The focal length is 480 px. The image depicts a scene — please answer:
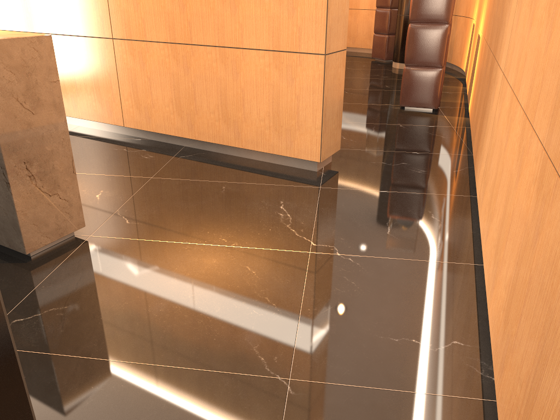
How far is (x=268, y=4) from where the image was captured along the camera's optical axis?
361 cm

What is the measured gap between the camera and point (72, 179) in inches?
110

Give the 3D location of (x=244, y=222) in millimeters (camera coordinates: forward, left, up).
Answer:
(3118, 227, -83)

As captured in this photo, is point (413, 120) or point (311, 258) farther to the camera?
point (413, 120)

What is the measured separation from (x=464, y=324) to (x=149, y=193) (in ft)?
7.63

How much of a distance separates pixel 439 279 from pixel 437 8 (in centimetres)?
409

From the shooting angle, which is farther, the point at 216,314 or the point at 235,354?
the point at 216,314

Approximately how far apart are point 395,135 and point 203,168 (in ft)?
6.93

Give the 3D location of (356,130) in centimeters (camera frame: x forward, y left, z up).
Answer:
(516, -81, 85)

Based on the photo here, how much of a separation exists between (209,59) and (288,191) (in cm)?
137

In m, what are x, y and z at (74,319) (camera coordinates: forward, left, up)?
(2.21, 0.94, -0.50)

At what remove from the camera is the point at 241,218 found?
3.18 meters

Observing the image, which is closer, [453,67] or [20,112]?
[20,112]

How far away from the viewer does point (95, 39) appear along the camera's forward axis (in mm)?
4584

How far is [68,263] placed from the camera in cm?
265

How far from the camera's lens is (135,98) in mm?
4614

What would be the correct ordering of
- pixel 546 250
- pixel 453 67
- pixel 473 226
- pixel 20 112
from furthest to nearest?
pixel 453 67 → pixel 473 226 → pixel 20 112 → pixel 546 250

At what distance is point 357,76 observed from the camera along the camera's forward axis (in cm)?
826

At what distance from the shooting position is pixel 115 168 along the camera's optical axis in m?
4.03

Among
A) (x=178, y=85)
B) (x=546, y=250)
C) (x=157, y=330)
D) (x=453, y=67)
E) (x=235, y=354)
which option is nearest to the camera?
(x=546, y=250)

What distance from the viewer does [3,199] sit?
8.30 feet

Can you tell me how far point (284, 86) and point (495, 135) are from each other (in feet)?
5.50

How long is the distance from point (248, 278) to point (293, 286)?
0.25 m
